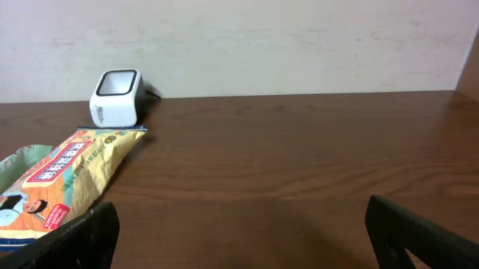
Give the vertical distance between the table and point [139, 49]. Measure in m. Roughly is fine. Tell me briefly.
Its height is 0.12m.
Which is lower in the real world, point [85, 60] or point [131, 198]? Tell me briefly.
It's point [131, 198].
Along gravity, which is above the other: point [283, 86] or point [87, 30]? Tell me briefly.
Point [87, 30] is higher.
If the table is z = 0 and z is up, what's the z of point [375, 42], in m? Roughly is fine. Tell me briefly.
Its height is 0.12m.
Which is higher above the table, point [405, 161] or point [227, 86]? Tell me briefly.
Point [227, 86] is higher.
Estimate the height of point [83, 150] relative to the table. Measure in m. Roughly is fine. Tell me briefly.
Its height is 0.05m.
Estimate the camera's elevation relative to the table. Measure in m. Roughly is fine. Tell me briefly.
The camera is at 0.24m.
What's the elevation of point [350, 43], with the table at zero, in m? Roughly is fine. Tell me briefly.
Its height is 0.12m.
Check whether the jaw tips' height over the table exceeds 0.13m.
yes
